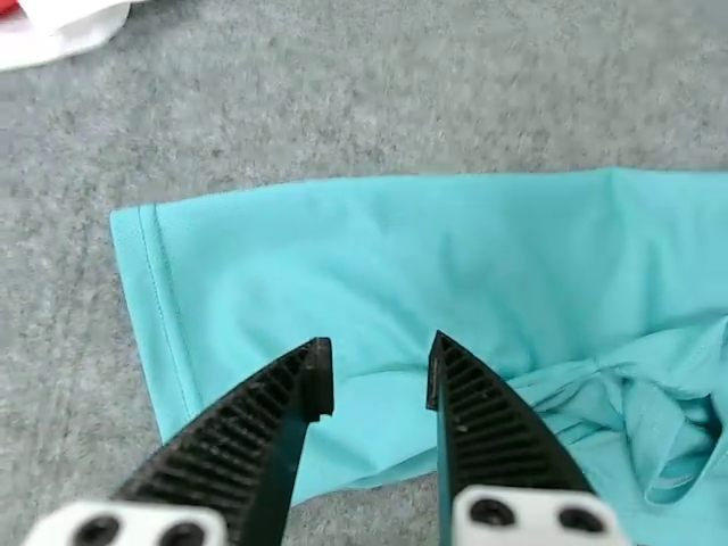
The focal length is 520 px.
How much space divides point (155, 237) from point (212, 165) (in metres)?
0.052

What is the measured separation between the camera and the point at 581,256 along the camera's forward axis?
250 mm

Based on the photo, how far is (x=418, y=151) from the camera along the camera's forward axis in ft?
0.948

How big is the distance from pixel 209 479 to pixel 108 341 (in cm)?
18.2

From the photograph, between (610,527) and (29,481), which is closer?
(610,527)

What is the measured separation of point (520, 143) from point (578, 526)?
0.255 meters

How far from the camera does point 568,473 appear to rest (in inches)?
3.39

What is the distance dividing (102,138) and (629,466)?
0.302 m

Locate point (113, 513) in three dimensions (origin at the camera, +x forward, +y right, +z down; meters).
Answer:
(0.075, -0.035, 0.035)

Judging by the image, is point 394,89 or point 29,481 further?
point 394,89

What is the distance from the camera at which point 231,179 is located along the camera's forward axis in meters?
0.272

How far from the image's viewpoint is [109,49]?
273mm

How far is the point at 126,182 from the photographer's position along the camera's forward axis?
0.261m

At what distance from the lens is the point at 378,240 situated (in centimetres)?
24.5

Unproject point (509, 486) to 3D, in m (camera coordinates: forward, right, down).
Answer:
(0.083, 0.025, 0.035)

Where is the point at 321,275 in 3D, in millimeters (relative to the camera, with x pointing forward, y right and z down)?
(243, -15, 3)

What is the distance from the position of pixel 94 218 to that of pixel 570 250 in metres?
0.235

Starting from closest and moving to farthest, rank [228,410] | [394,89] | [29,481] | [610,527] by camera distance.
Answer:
[610,527], [228,410], [29,481], [394,89]

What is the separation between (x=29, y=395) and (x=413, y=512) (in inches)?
7.20

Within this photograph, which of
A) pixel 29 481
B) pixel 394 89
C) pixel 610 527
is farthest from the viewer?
pixel 394 89

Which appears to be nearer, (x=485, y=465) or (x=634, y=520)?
(x=485, y=465)

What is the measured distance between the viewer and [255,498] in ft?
0.272

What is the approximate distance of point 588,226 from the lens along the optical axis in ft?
0.827
